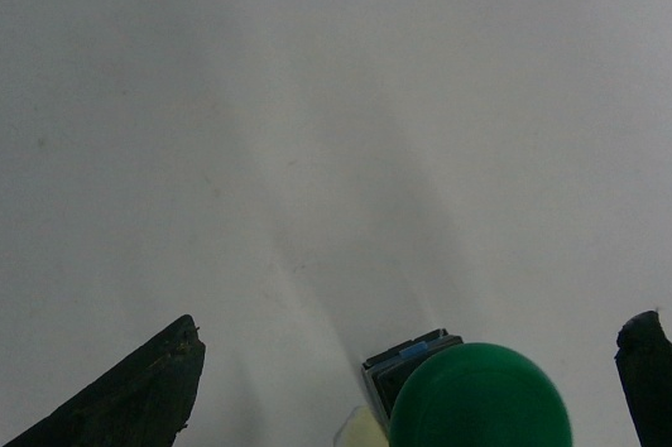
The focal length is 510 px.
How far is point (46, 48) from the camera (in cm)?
19.3
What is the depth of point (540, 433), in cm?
9.8
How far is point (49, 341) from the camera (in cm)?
16.9
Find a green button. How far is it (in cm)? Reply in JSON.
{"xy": [480, 429], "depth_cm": 9.7}
